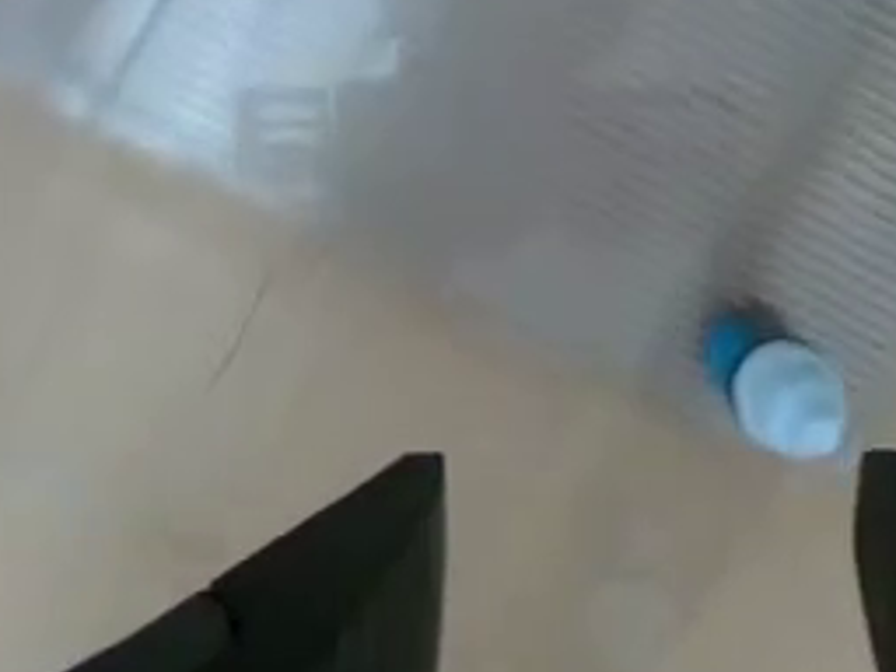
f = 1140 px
Query: What sign is the white cap at (792, 400)'s horizontal offset from centre if leftward counts as positive, positive or negative?
Result: negative
Query: Gust hitting the white cap at (792, 400) on its centre-facing side: would it move right or left in the photo?
Result: right
